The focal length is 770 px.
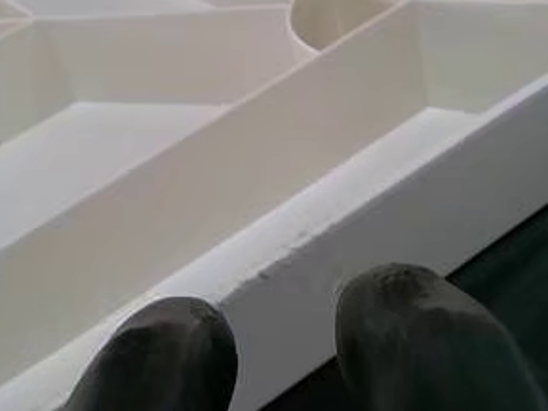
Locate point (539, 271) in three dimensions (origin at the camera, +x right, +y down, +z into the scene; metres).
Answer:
(0.051, 0.013, 0.152)

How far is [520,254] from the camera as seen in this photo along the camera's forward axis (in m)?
0.15

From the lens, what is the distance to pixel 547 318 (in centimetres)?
14.4

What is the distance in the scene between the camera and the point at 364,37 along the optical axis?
0.17 meters

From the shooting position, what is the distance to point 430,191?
0.448 ft

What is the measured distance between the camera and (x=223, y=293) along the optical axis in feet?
0.39

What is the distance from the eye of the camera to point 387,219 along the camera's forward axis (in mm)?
133

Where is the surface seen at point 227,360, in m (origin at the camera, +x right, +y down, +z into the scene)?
(-0.006, 0.019, 0.091)

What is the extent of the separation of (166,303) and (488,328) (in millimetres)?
39

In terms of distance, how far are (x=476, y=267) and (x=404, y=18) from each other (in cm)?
6.0

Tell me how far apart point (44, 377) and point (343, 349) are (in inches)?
3.05

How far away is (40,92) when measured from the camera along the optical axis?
233mm

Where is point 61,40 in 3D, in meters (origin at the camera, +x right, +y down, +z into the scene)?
(-0.063, -0.049, 0.228)

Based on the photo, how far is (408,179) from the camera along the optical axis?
132 mm

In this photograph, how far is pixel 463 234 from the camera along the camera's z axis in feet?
0.48
